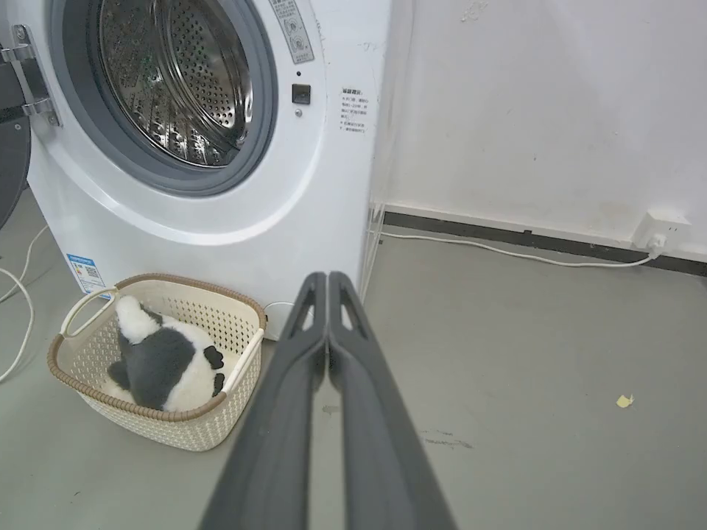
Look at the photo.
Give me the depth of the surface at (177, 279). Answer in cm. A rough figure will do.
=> ~62 centimeters
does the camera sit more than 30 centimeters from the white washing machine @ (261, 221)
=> Yes
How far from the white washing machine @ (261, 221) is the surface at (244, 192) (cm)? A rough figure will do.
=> ~5 centimeters
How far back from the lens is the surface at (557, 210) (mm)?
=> ~972 millimeters
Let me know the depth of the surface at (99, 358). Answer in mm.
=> ~577 millimeters
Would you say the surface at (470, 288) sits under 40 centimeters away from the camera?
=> No
